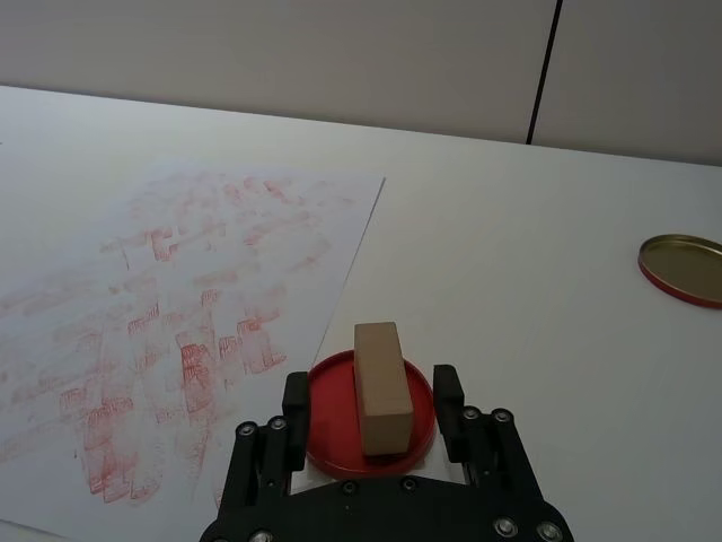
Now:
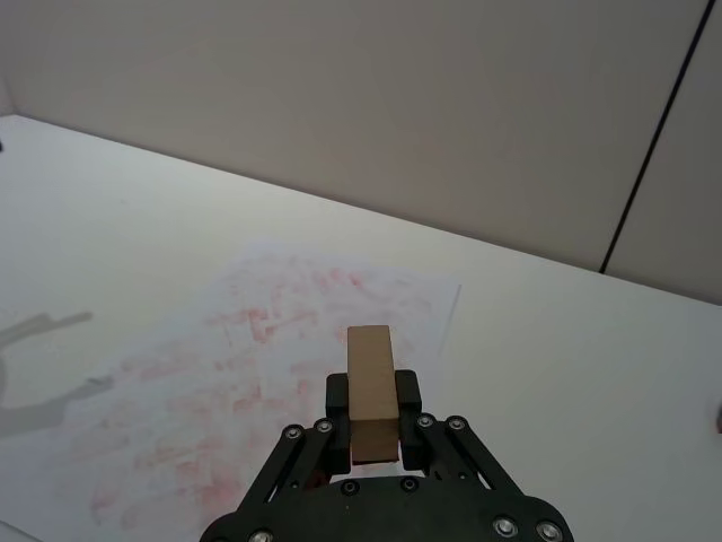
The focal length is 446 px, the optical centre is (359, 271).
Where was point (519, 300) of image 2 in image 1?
[443, 183]
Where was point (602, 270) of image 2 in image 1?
[529, 141]
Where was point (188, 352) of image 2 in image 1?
[80, 281]
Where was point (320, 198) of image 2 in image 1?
[230, 112]
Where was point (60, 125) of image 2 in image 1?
out of view
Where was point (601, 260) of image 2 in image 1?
[526, 131]
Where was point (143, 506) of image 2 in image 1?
[26, 438]
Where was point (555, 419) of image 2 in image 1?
[479, 289]
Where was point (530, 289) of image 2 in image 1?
[455, 171]
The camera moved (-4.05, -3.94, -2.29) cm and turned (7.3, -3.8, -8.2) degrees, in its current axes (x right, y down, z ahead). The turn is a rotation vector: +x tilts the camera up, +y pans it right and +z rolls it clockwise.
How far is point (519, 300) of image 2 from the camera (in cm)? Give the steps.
Match in image 1: (443, 183)
Lens distortion: small
Corrected for the turn = (443, 183) rotated by (-7.3, 3.8, 8.2) degrees = (480, 255)
Shift in y = 255 - 300 = -45 px
Pixels from centre = 255 - 271 = -16 px
Depth = (focal length * move down - pixels from centre * move ahead) / shift = (446 * (-3.94) - (-16) * (-2.29)) / (-45) = (-1757.24 - 36.64) / (-45) = -1793.88 / (-45) = 39.9 cm
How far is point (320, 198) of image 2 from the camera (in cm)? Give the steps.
Match in image 1: (230, 112)
Lens distortion: small
Corrected for the turn = (230, 112) rotated by (-7.3, 3.8, 8.2) degrees = (284, 162)
Shift in x = 284 - 320 = -36 px
Pixels from centre = 284 - 359 = -75 px
Depth = (focal length * move right - pixels from centre * move ahead) / shift = (446 * (-4.05) - (-75) * (-2.29)) / (-36) = (-1806.3 - 171.75) / (-36) = -1978.05 / (-36) = 54.9 cm
